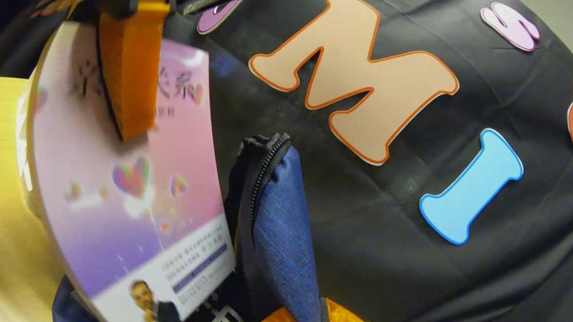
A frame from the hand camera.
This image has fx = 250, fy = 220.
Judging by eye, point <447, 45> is 399 millimeters from the camera.
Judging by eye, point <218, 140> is 571 millimeters from the camera.
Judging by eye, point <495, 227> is 417 millimeters from the camera.
